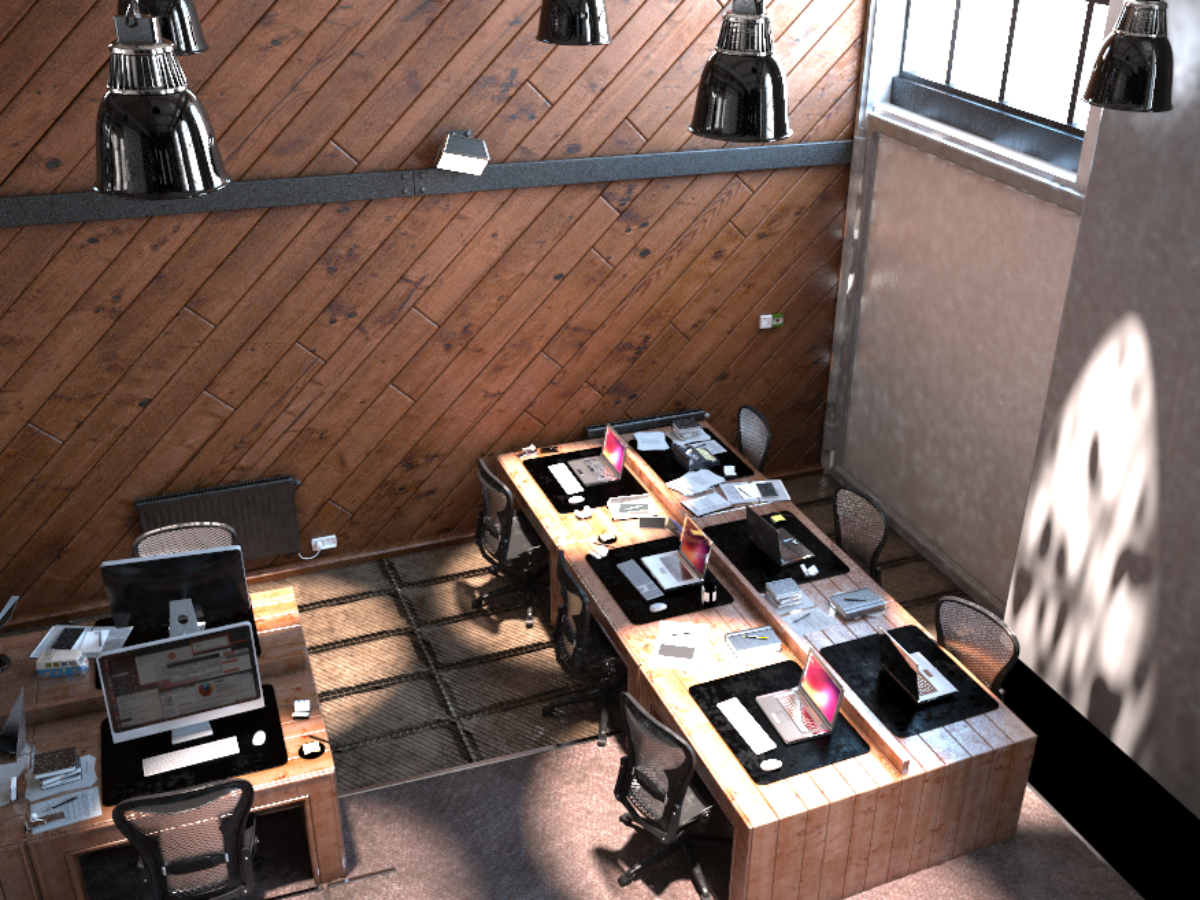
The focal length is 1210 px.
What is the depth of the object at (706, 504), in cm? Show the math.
Opposite edges: (685, 508), (725, 497)
True size: about 29.4 cm
Size in the image = sqrt((725 - 685)^2 + (508 - 497)^2) = 41 px
Distance = focal length * true size / size in the image = 1210 * 29.4 / 41 = 867.7 cm
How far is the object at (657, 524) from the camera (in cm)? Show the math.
Opposite edges: (638, 519), (681, 529)
True size: about 29.9 cm
Size in the image = sqrt((681 - 638)^2 + (529 - 519)^2) = 44 px
Distance = focal length * true size / size in the image = 1210 * 29.9 / 44 = 822.2 cm
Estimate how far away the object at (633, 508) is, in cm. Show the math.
Opposite edges: (608, 509), (657, 504)
True size: about 34.5 cm
Size in the image = sqrt((657 - 608)^2 + (509 - 504)^2) = 49 px
Distance = focal length * true size / size in the image = 1210 * 34.5 / 49 = 851.9 cm
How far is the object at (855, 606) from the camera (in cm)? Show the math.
Opposite edges: (834, 609), (882, 597)
True size: about 30.7 cm
Size in the image = sqrt((882 - 834)^2 + (609 - 597)^2) = 49 px
Distance = focal length * true size / size in the image = 1210 * 30.7 / 49 = 758.1 cm
